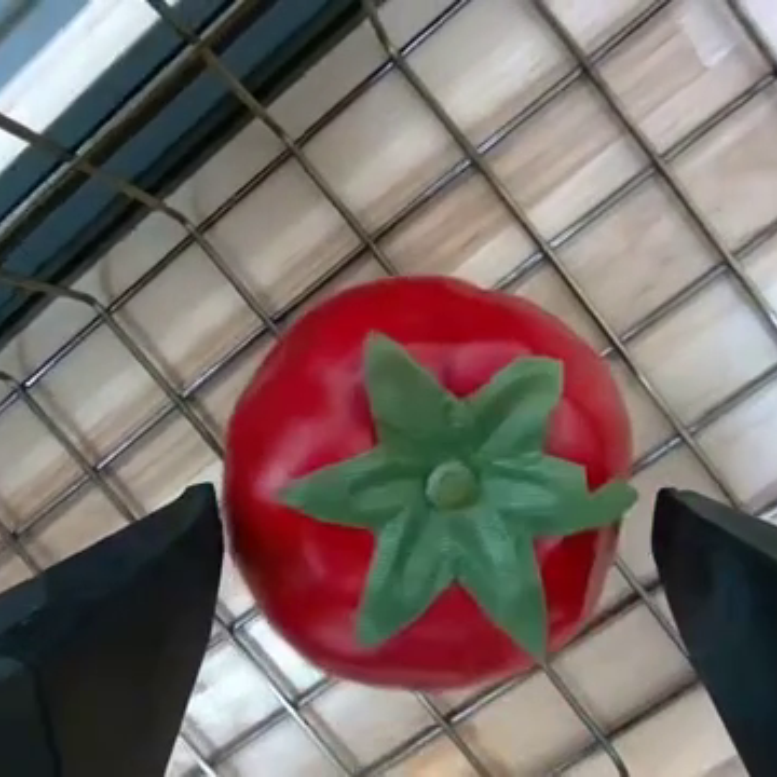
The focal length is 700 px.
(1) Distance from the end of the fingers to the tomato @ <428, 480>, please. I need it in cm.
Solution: The fingertips are 1.6 centimeters from the tomato @ <428, 480>.
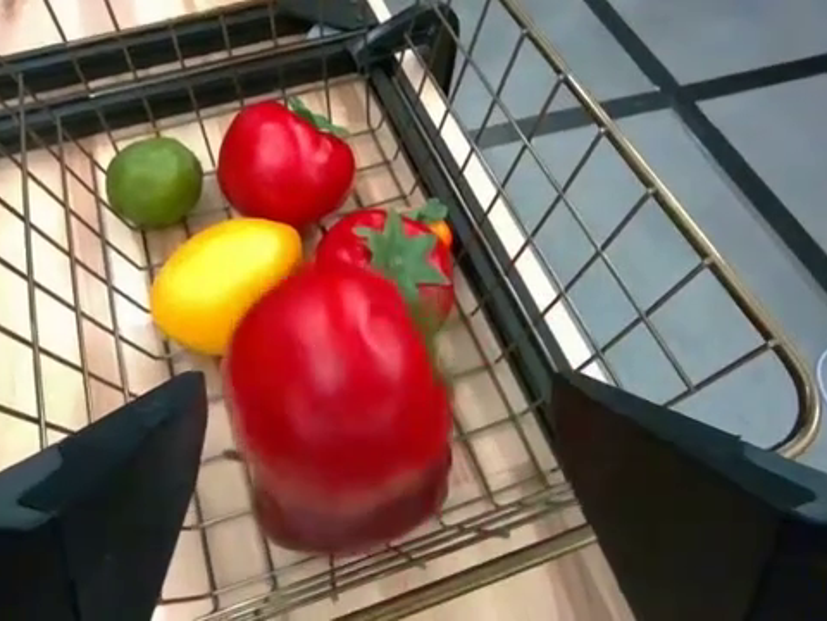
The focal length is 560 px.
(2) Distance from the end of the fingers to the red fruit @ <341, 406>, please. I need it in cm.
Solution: The fingertips are 6.8 centimeters from the red fruit @ <341, 406>.
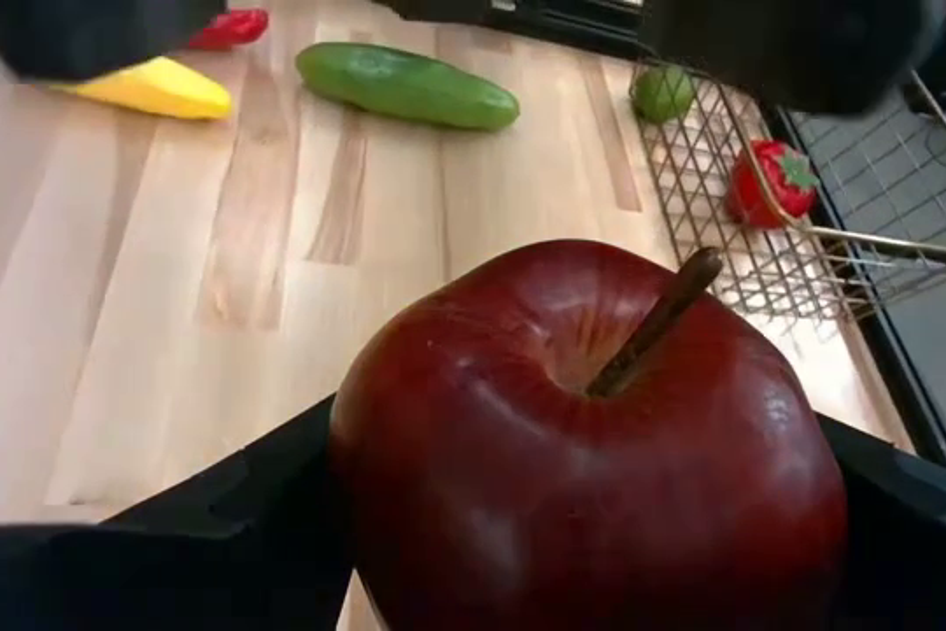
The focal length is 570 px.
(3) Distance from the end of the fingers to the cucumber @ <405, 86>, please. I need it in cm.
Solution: The fingertips are 35.6 centimeters from the cucumber @ <405, 86>.
